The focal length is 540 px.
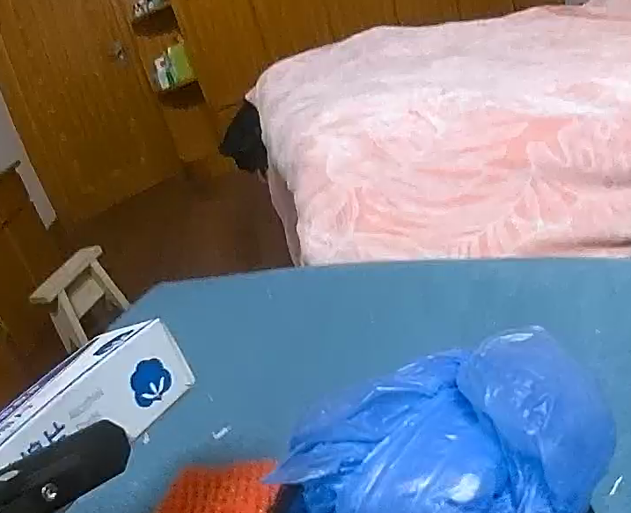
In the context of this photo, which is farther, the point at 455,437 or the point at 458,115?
the point at 458,115

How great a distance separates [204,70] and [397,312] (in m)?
2.81

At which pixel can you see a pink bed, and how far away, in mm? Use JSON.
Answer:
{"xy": [608, 140], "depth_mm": 556}

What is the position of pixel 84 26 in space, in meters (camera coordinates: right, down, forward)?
(-1.564, -1.547, 3.103)

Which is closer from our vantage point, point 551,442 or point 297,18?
point 551,442

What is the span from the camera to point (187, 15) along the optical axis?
8.961 feet

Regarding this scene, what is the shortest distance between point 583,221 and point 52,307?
5.700 ft

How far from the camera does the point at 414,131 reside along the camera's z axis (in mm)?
636

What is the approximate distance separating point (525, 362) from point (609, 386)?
18.5cm

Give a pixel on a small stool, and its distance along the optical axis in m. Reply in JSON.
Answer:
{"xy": [80, 289], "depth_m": 1.814}

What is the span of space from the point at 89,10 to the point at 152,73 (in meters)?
0.77

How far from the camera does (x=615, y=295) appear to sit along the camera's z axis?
0.32 metres

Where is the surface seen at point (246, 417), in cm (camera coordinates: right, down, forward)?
(-4.7, 10.2, 34.0)

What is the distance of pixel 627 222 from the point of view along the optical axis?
0.52 m

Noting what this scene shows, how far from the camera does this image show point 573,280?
0.34 meters

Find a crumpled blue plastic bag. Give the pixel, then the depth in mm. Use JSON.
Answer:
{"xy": [450, 492], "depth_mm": 87}

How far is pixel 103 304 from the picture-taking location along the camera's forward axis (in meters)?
1.96

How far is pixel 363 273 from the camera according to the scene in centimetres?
45.2

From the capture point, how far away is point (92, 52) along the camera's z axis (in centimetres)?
318.1

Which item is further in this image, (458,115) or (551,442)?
(458,115)
